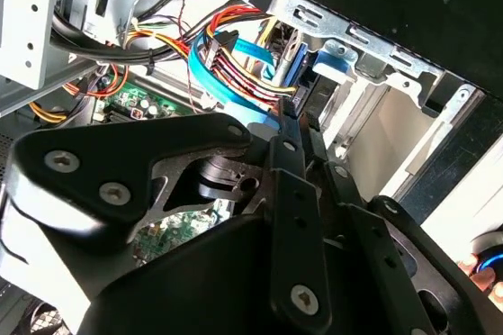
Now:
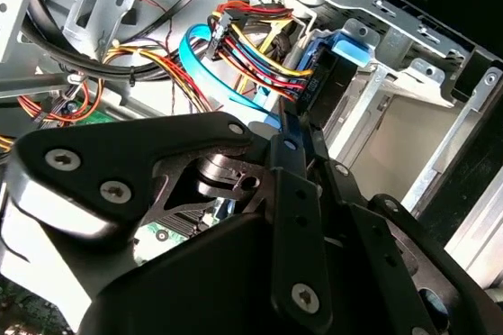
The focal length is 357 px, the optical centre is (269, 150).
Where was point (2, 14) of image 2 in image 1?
[31, 52]
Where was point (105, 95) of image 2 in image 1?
[132, 67]
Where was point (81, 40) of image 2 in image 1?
[102, 27]
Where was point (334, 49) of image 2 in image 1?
[314, 68]
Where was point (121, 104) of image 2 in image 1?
[148, 73]
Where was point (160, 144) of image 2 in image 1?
on the gripper
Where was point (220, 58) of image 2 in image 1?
[216, 72]
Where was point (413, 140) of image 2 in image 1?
[410, 120]
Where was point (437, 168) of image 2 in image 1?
[409, 171]
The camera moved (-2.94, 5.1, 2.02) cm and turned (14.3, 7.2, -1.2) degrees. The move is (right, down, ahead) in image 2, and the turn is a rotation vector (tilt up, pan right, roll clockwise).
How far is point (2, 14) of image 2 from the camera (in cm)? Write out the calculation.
In image 1: (31, 52)
Lens distortion: small
Corrected for the turn = (31, 52) rotated by (-14.3, -7.2, 1.2) degrees = (-27, 133)
Shift in y = 133 - 14 = 119 px
Pixels from centre = 133 - 150 = -17 px
Depth = (focal length * move down - pixels from centre * move ahead) / shift = (357 * 5.1 - (-17) * 2.02) / 119 = (1820.7 - (-34.34)) / 119 = 1855.04 / 119 = 15.6 cm
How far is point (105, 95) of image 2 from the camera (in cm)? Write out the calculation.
In image 1: (132, 67)
Lens distortion: small
Corrected for the turn = (132, 67) rotated by (-14.3, -7.2, 1.2) degrees = (83, 152)
Shift in y = 152 - 95 = 57 px
Pixels from centre = 152 - 150 = 2 px
Depth = (focal length * move down - pixels from centre * move ahead) / shift = (357 * 5.1 - 2 * 2.02) / 57 = (1820.7 - 4.04) / 57 = 1816.66 / 57 = 31.9 cm
